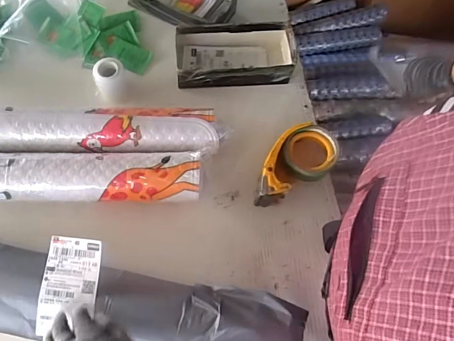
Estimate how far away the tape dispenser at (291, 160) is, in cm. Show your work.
Opposite edges: (254, 200), (338, 154)
Real size ≈ 15.9 cm
Size in the image = √((338 - 254)² + (200 - 154)²) = 96 px
Focal length ≈ 360 px
Distance from the camera = focal length · real size / size in the image = 360 · 15.9 / 96 = 59.6 cm
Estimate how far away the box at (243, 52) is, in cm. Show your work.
Opposite edges: (176, 59), (296, 52)
Real size ≈ 22.9 cm
Size in the image = √((296 - 176)² + (59 - 52)²) = 120 px
Distance from the camera = focal length · real size / size in the image = 360 · 22.9 / 120 = 68.7 cm
